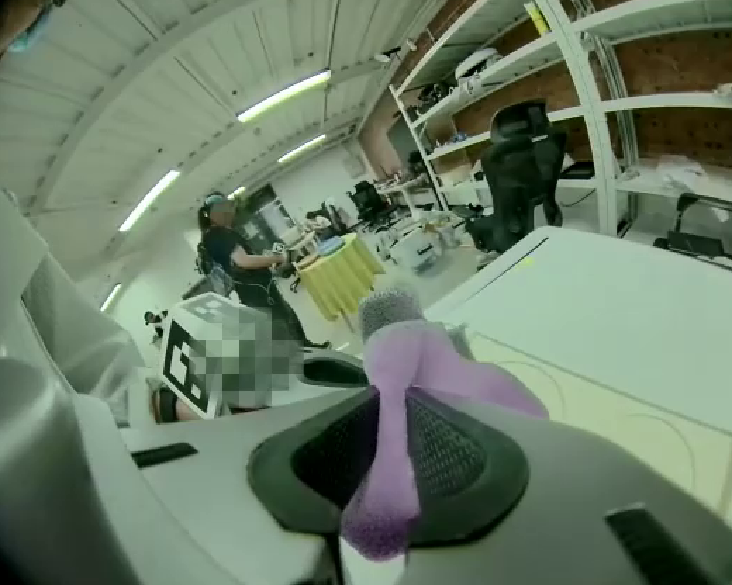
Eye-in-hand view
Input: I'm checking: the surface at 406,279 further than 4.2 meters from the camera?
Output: no
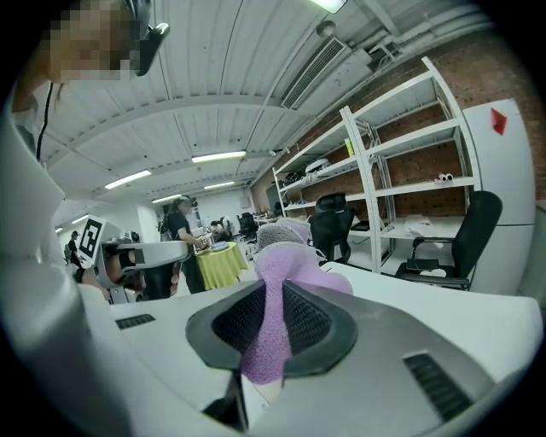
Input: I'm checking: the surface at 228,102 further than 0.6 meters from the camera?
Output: yes
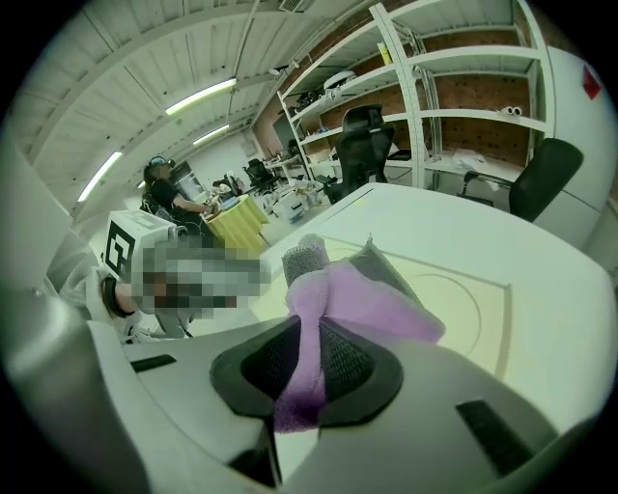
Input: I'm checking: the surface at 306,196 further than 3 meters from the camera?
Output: no
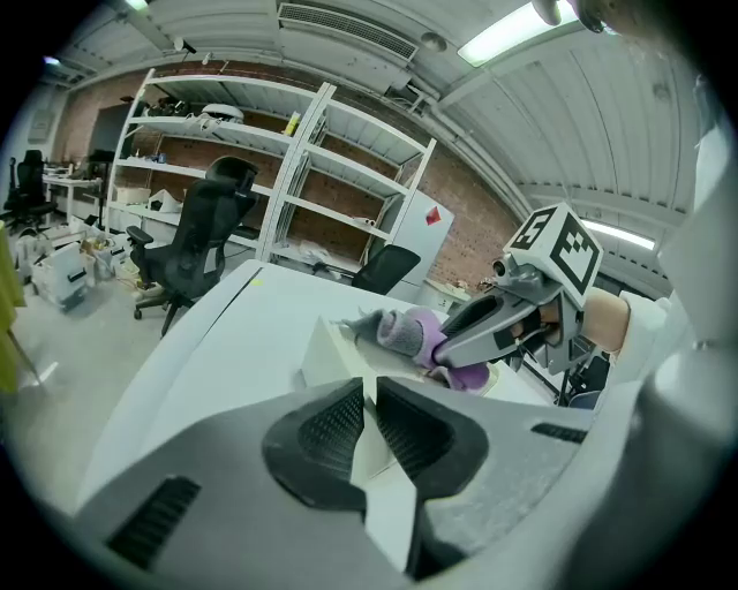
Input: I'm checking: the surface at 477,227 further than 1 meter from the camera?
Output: yes
